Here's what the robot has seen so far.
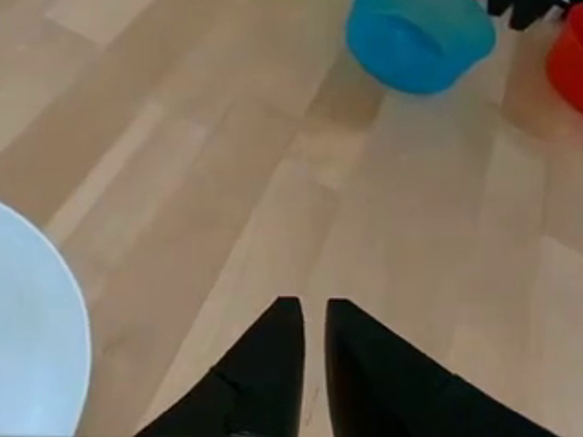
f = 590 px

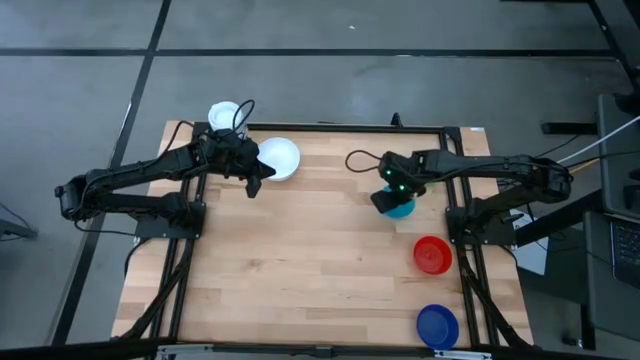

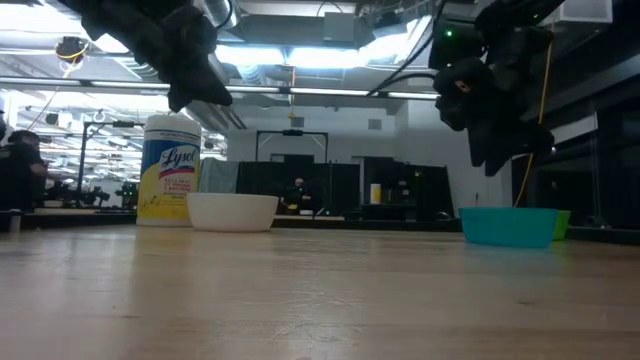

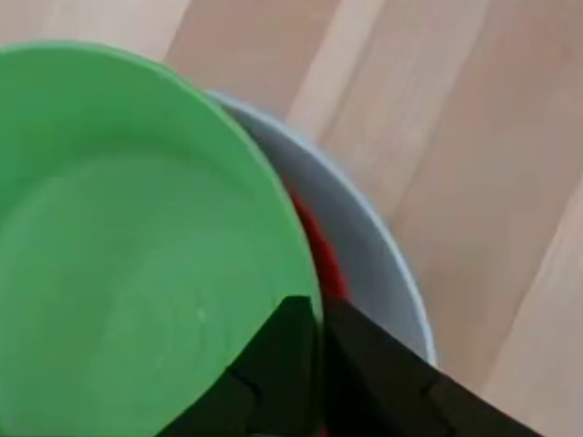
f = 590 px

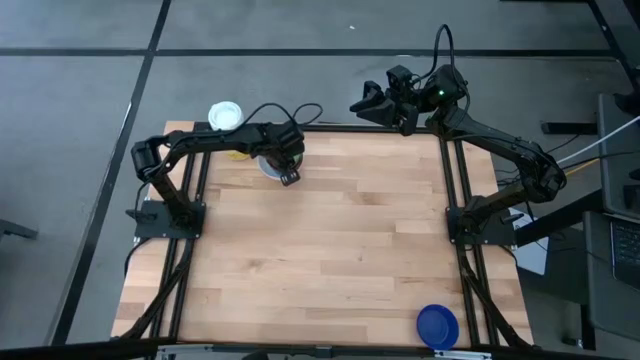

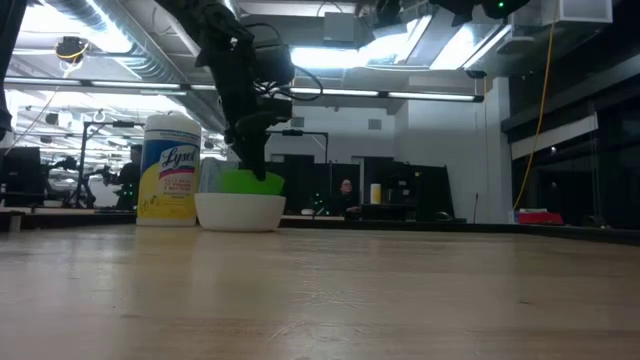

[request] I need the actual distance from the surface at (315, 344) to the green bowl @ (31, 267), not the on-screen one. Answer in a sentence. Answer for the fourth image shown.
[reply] The real-world distance between the surface at (315, 344) and the green bowl @ (31, 267) is approximately 0.084 m.
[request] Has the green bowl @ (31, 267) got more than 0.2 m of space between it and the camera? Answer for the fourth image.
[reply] No
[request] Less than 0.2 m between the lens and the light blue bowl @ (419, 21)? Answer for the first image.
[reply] No
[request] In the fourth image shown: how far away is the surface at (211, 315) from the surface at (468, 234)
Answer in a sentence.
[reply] The surface at (211, 315) lies at a distance from the surface at (468, 234) of about 0.099 m.
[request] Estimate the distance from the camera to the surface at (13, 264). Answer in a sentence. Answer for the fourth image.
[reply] The distance from the camera to the surface at (13, 264) is 0.138 m.
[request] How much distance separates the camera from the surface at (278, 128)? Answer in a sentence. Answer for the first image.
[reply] Along the camera's viewing axis, the surface at (278, 128) is 0.409 m out.
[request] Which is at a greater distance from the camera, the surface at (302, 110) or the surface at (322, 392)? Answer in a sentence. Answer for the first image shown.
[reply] Between the surface at (302, 110) and the surface at (322, 392), the more distant from the lens is the surface at (302, 110).
